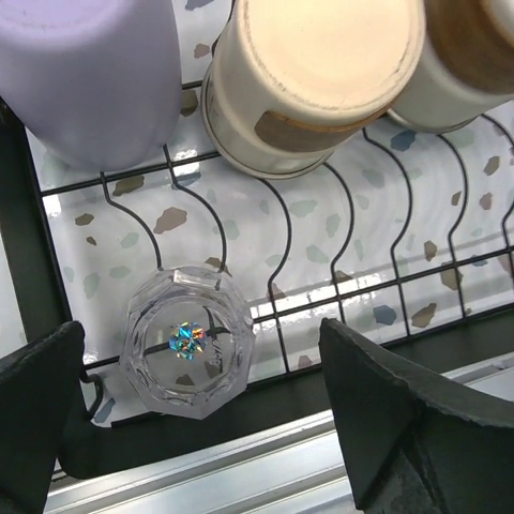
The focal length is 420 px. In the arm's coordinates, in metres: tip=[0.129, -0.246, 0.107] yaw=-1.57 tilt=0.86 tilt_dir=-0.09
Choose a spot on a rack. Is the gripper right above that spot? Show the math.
Rack: pixel (15, 214)
Where the gripper would land: (202, 329)
Offset right in the image ≈ -0.076 m
Offset up in the image ≈ 0.044 m
Image right, in the arm's axes = (cos(yaw), sin(yaw)) = (cos(-1.57), sin(-1.57)) = (0.001, -1.000)
Image up, in the arm's axes = (-sin(yaw), cos(yaw)) = (1.000, 0.001)
Move = offset right * image right + offset up * image up = -0.076 * (0.001, -1.000) + 0.044 * (1.000, 0.001) = (0.044, 0.076) m
Goal = tip + move = (0.129, -0.246) + (0.044, 0.076) = (0.173, -0.170) m
Length of the move = sqrt(0.044^2 + 0.076^2) = 0.088 m
Lined up (within 0.02 m)? 0.088 >= 0.02, so no
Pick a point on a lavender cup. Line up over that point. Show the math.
Lavender cup: pixel (79, 64)
Where the gripper would land: (202, 329)
Offset right in the image ≈ -0.036 m
Offset up in the image ≈ 0.077 m
Image right, in the arm's axes = (cos(yaw), sin(yaw)) = (cos(-1.57), sin(-1.57)) = (0.001, -1.000)
Image up, in the arm's axes = (-sin(yaw), cos(yaw)) = (1.000, 0.001)
Move = offset right * image right + offset up * image up = -0.036 * (0.001, -1.000) + 0.077 * (1.000, 0.001) = (0.077, 0.036) m
Goal = tip + move = (0.129, -0.246) + (0.077, 0.036) = (0.206, -0.210) m
Length of the move = sqrt(0.077^2 + 0.036^2) = 0.085 m
Lined up before the move (within 0.02 m)? 0.085 >= 0.02, so no
